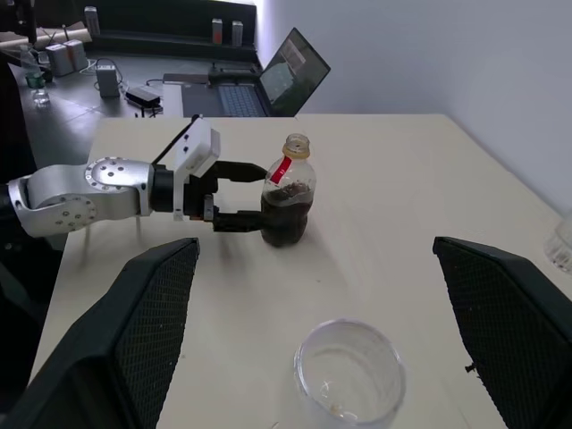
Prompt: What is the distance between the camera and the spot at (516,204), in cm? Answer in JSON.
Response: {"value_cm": 61.6}

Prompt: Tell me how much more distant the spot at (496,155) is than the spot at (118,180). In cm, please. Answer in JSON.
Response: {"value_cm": 36.8}

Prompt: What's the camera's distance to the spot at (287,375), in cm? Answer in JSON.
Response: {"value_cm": 34.7}

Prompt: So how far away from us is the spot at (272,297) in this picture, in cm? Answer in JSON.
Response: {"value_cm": 41.3}

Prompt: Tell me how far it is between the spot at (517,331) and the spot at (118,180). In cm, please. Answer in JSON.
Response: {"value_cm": 36.8}

